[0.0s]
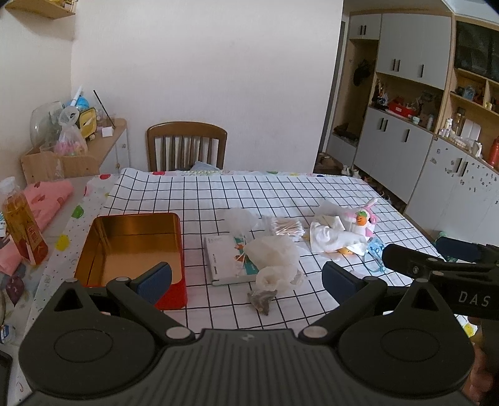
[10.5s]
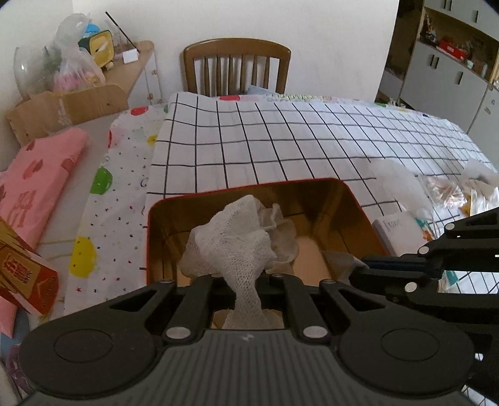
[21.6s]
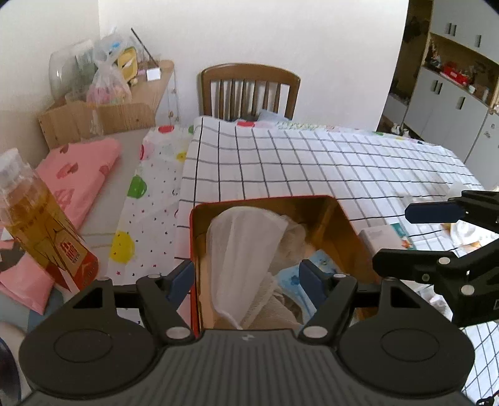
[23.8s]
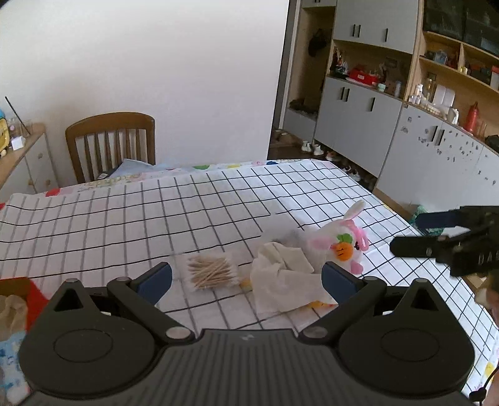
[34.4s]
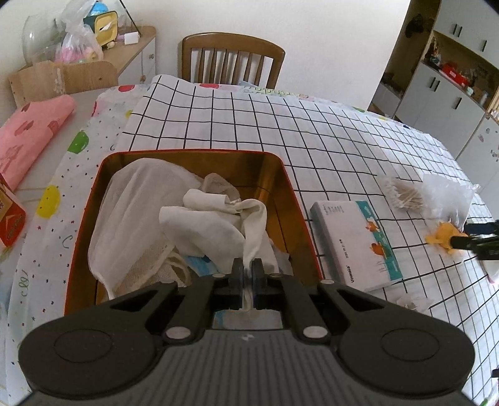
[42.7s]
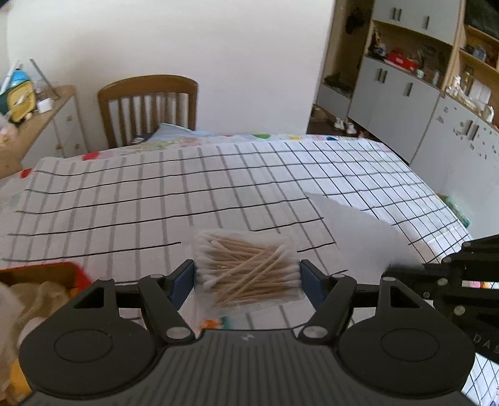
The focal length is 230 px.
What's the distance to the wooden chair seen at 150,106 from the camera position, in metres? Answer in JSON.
{"result_m": 0.91}
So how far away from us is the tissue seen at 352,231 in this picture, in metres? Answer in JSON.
{"result_m": 0.34}
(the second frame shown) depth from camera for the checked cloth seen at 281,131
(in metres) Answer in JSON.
{"result_m": 0.36}
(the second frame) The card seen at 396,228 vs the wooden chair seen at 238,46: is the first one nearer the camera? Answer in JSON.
{"result": true}
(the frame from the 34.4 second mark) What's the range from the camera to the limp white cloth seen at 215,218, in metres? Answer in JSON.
{"result_m": 0.15}
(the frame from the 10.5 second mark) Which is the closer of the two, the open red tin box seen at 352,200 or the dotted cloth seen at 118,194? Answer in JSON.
{"result": "open red tin box"}
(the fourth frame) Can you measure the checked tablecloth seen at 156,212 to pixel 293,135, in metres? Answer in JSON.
{"result_m": 2.81}
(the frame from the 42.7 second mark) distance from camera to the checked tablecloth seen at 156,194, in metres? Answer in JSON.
{"result_m": 0.35}
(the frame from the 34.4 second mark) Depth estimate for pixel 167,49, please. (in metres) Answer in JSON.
{"result_m": 0.86}
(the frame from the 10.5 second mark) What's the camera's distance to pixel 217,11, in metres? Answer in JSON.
{"result_m": 0.72}
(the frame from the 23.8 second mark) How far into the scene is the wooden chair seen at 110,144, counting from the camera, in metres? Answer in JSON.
{"result_m": 0.95}
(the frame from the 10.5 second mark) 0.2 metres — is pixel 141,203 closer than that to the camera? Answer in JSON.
{"result": false}
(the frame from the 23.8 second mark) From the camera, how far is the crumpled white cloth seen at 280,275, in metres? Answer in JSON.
{"result_m": 0.28}
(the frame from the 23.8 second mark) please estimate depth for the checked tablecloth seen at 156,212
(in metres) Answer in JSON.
{"result_m": 0.41}
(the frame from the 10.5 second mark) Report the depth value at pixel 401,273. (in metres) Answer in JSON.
{"result_m": 0.11}
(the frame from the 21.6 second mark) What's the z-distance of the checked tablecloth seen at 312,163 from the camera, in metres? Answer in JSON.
{"result_m": 0.44}
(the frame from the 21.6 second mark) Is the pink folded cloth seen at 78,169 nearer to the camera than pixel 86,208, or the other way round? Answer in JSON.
{"result": "pixel 86,208"}
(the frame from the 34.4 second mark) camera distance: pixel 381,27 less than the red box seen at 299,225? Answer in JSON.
{"result": false}
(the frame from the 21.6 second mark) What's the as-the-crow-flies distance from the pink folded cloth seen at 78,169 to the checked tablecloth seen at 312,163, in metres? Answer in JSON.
{"result_m": 0.46}
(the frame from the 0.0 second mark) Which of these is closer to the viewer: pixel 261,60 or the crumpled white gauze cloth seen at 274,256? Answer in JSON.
{"result": "crumpled white gauze cloth seen at 274,256"}
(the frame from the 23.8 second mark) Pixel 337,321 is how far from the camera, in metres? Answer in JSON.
{"result_m": 0.06}
